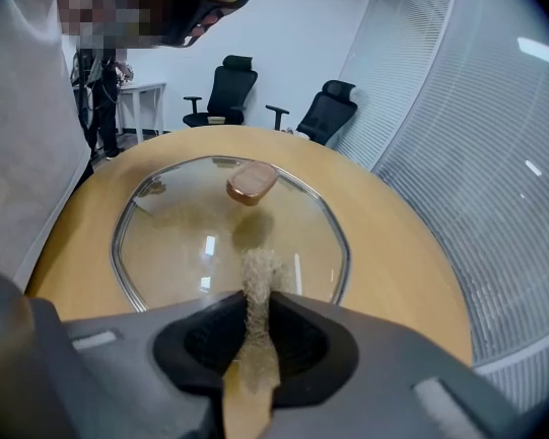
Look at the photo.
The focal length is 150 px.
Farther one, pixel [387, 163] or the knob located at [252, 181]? pixel [387, 163]
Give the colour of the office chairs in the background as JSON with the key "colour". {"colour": "black"}
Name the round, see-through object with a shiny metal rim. A glass pot lid
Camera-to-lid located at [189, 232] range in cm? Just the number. 16.2
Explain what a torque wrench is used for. It tightens a bolt or nut to a chosen torque.
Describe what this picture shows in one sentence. A gripper holds a tan, rough-textured item in front of a glass lid on a wooden table, with two black office chairs behind.
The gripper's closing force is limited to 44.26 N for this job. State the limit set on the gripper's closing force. 44.26 N
